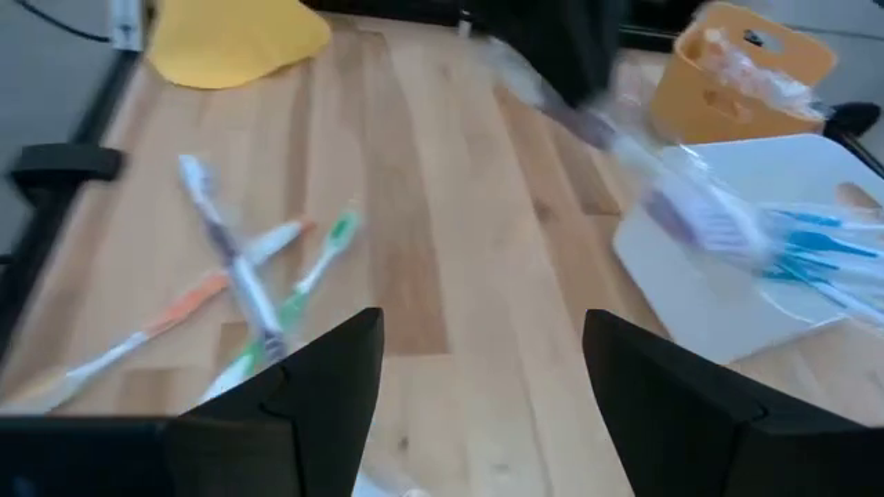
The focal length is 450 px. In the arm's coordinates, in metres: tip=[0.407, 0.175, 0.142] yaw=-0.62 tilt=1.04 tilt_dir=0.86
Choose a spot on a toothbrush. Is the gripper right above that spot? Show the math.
Toothbrush: pixel (60, 384)
Spot straight below the gripper: (411, 474)
Error right in the image: about -0.179 m
Error up in the image: about 0.032 m
Image right, in the arm's axes = (cos(yaw), sin(yaw)) = (cos(-0.62), sin(-0.62)) = (0.814, -0.581)
Image up, in the arm's axes = (-sin(yaw), cos(yaw)) = (0.581, 0.814)
Move = error right * image right + error up * image up = -0.179 * (0.814, -0.581) + 0.032 * (0.581, 0.814) = (-0.127, 0.130) m
New position = tip + move = (0.407, 0.175) + (-0.127, 0.130) = (0.280, 0.305) m
Distance to move = sqrt((-0.127)^2 + 0.130^2) = 0.182 m
Lined up (within 0.02 m)? 0.182 >= 0.02, so no
